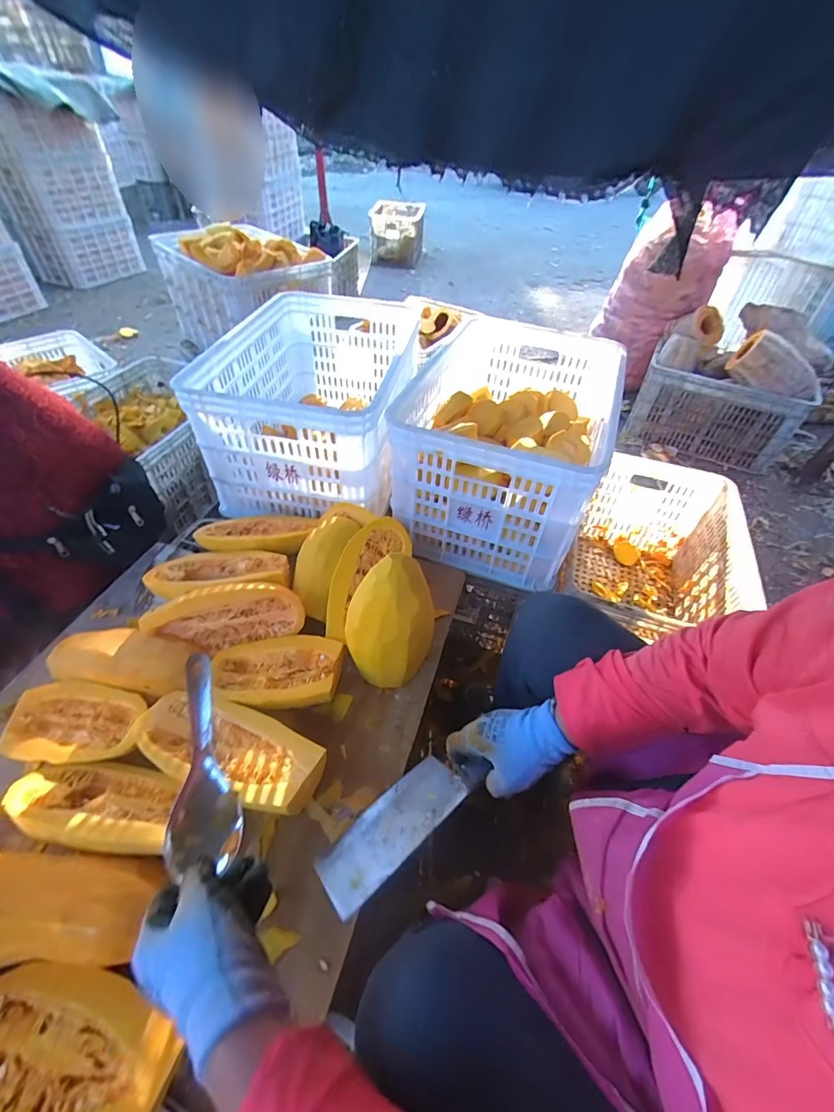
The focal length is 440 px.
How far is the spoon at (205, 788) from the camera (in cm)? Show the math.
Edge pixels: (205, 656), (178, 882)
True size parallel to the image plane ≈ 22.6 cm
Size in the image = sqrt((205 - 178)^2 + (882 - 656)^2) = 228 px
Distance from the camera = focal length * true size / size in the image = 440 * 22.6 / 228 = 43.6 cm
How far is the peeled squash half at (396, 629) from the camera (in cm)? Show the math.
Edge pixels: (403, 553), (376, 687)
True size parallel to the image plane ≈ 19.1 cm
Size in the image = sqrt((403 - 376)^2 + (687 - 553)^2) = 137 px
Distance from the camera = focal length * true size / size in the image = 440 * 19.1 / 137 = 61.3 cm
